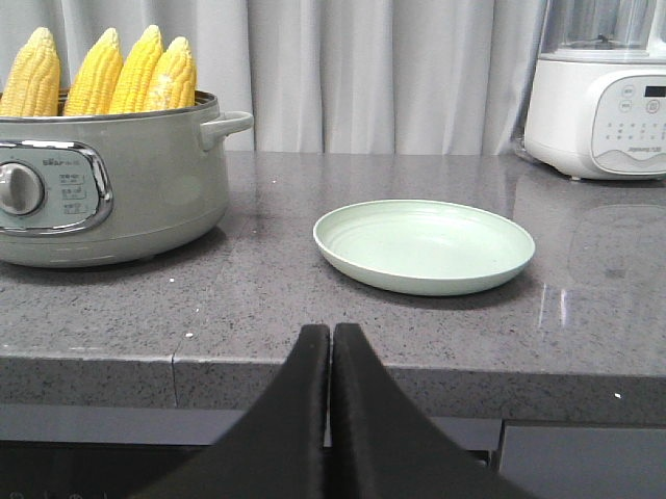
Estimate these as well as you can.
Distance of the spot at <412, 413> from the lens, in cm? Roughly 8.1 cm.
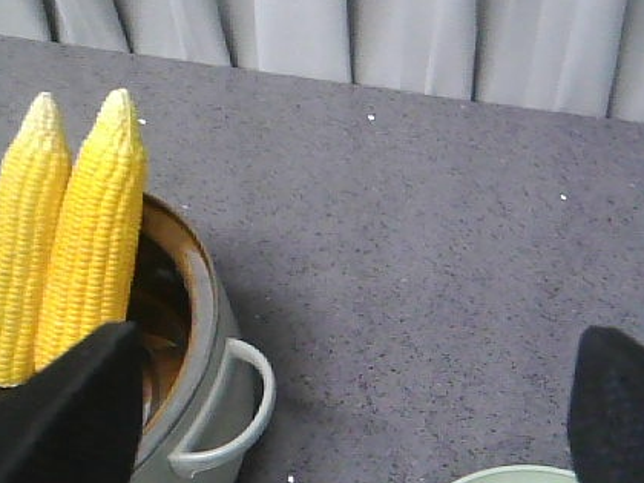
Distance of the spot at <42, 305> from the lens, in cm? Roughly 47.4 cm.
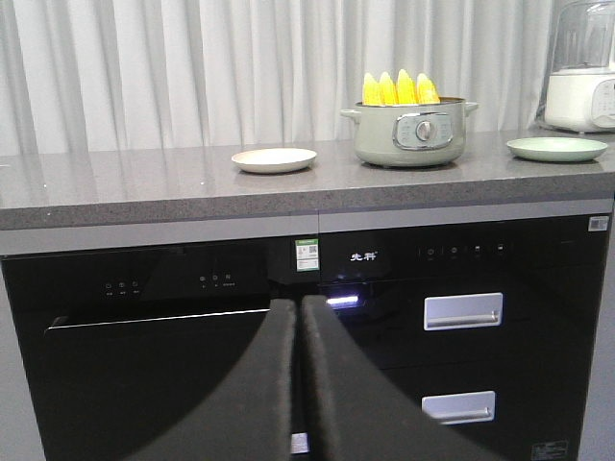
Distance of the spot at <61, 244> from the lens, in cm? Roughly 87.5 cm.
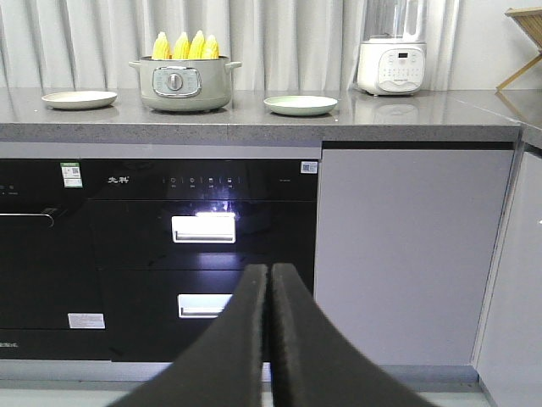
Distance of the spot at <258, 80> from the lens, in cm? Roughly 157.5 cm.
